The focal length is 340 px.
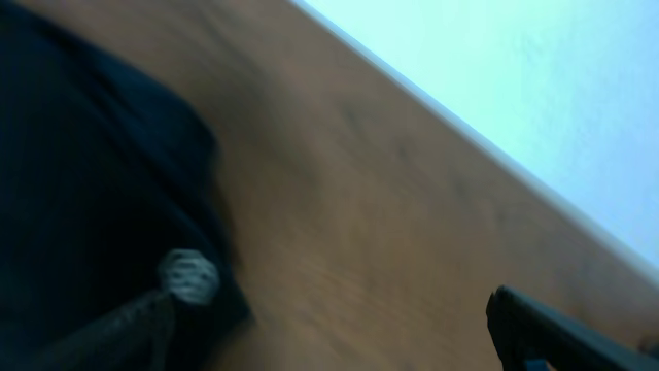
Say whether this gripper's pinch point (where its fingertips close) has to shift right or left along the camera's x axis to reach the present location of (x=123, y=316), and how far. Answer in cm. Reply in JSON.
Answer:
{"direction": "left", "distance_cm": 4.6}

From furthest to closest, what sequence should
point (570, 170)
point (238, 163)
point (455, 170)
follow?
1. point (570, 170)
2. point (455, 170)
3. point (238, 163)

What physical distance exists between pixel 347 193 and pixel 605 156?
0.399 metres

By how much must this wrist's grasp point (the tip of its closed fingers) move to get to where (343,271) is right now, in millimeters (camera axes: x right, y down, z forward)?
(12, 52, 243)

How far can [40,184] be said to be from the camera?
0.155 metres

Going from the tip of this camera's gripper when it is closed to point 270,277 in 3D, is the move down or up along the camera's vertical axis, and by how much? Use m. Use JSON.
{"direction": "down", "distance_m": 0.048}

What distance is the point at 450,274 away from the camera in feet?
1.356

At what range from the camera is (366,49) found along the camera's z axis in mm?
429

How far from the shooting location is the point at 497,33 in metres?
0.364

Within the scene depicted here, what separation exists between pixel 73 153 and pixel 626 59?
1.625ft

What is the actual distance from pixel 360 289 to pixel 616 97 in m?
0.377

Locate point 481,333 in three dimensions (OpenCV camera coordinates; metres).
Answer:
(0.187, 0.184, 0.416)

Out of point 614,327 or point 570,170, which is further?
point 614,327

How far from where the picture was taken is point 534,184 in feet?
1.867

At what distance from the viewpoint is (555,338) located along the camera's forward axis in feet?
0.221

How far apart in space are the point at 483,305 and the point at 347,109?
0.304m

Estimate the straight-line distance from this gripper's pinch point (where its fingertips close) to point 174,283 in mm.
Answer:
109

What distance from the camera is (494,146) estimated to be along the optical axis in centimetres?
52.2

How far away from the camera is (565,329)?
66 millimetres

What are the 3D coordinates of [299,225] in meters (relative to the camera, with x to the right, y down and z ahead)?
(-0.032, 0.038, 0.327)

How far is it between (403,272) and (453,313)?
9.0 centimetres

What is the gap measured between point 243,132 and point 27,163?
0.181 m

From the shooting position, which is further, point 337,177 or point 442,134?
point 442,134

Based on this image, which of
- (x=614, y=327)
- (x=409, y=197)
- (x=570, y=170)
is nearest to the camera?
(x=409, y=197)

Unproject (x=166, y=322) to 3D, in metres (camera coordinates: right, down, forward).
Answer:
(-0.046, 0.038, 0.092)

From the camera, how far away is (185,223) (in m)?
0.179

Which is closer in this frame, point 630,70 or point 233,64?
point 233,64
